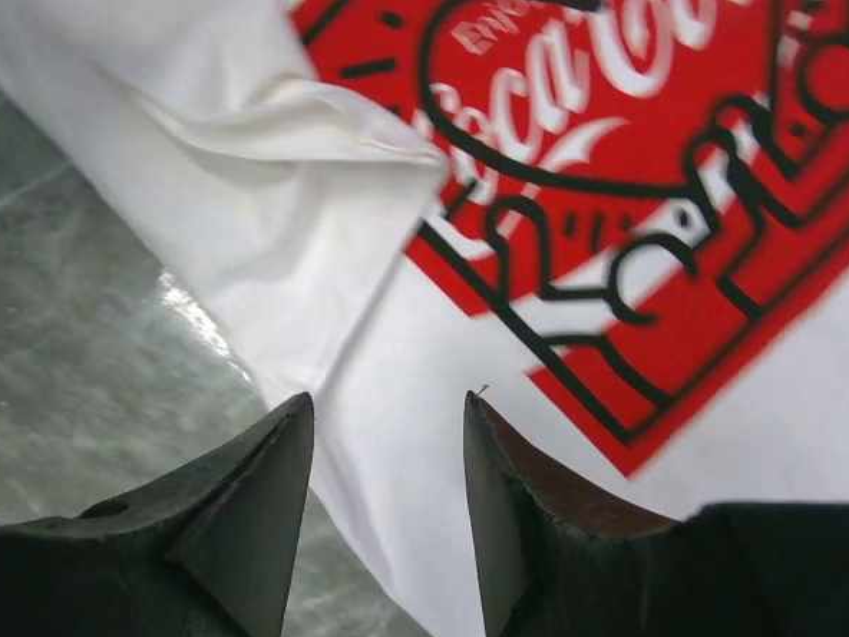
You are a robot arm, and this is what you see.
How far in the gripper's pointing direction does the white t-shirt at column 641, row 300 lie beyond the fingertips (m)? About 0.094 m.
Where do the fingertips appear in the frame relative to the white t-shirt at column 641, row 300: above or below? Below.
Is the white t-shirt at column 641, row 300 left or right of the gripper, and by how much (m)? Right 0.110 m.
